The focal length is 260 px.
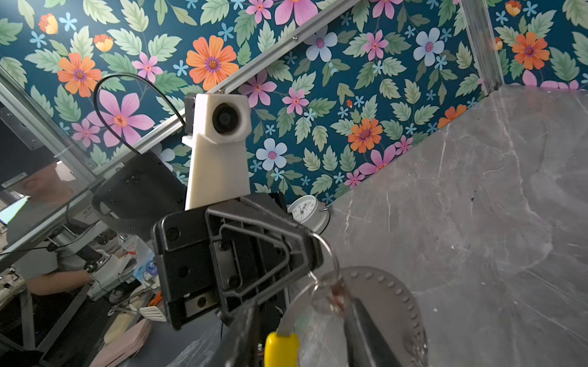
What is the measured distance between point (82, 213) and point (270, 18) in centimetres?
71.6

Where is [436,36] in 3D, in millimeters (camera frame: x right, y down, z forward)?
(383, -370, 658)

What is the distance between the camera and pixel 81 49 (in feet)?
1.855

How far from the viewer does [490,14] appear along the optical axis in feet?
2.000

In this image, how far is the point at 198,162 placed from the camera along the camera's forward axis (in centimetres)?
18.2

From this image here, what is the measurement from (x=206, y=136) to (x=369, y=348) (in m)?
0.144

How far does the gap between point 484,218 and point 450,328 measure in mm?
184

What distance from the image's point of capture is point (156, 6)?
1.817ft

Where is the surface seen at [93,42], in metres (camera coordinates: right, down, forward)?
(-0.443, -0.295, 0.564)

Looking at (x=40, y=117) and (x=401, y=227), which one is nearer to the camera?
(x=401, y=227)

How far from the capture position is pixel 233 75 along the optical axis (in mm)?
592

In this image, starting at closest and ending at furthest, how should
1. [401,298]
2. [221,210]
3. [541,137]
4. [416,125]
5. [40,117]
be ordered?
[401,298]
[221,210]
[541,137]
[40,117]
[416,125]

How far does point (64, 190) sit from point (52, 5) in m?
0.449

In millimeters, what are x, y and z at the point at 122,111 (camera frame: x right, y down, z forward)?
(-412, -165, 624)

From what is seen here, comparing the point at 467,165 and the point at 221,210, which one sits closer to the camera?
the point at 221,210

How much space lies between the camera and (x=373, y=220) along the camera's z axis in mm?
571

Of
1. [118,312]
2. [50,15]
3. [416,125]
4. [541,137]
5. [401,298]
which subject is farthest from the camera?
[118,312]

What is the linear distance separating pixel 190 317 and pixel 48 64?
700mm

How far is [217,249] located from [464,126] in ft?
2.251

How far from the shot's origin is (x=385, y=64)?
26.34 inches

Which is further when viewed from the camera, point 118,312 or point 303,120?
point 118,312

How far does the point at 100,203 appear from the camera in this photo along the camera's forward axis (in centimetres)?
22.0

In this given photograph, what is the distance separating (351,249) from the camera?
549 mm
